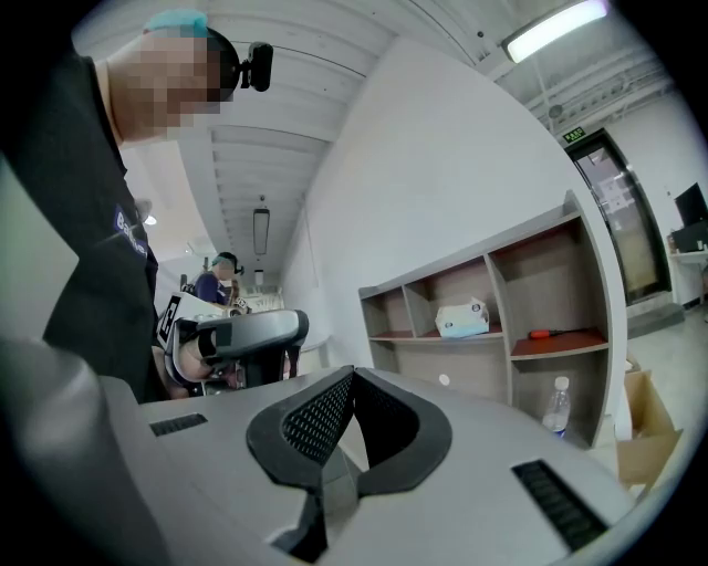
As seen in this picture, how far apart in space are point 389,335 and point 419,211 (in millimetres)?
571

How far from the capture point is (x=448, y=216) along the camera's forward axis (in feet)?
1.815

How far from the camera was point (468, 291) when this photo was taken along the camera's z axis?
0.512m

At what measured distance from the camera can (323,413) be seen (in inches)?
2.90

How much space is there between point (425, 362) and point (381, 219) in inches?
29.69

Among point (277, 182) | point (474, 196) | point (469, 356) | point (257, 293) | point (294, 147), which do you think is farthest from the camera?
point (257, 293)

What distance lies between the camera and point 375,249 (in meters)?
0.941

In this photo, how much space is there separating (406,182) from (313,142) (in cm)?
136.0

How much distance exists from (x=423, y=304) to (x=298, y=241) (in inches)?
88.96

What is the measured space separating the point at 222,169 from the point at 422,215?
2.050m

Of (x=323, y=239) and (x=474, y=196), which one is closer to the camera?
(x=474, y=196)

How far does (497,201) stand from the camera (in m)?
0.398

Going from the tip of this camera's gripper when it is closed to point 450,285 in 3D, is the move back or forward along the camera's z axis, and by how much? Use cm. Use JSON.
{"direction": "forward", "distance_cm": 46.2}

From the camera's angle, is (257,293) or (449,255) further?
(257,293)

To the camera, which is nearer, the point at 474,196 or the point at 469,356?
the point at 474,196

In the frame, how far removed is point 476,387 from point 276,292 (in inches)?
203.14

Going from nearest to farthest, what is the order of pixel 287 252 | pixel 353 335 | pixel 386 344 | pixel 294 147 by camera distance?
1. pixel 386 344
2. pixel 353 335
3. pixel 294 147
4. pixel 287 252

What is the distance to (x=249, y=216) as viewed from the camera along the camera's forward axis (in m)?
2.103

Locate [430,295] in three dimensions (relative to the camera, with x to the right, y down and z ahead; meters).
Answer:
(0.310, 0.055, 0.646)

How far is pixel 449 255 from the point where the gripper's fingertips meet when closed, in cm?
59.9

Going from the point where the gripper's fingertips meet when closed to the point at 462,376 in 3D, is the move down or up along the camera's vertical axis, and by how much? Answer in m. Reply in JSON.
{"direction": "down", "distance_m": 0.313}

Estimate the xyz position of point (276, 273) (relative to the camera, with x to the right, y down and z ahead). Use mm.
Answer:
(-2059, -225, 4131)

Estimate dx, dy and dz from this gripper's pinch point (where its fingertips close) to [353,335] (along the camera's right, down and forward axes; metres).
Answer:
(-0.004, 0.355, 1.138)

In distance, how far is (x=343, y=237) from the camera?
4.100 ft

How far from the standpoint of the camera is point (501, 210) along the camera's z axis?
0.392m

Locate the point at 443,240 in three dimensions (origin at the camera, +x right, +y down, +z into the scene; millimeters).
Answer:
(337, -160, 588)

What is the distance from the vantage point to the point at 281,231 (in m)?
2.642
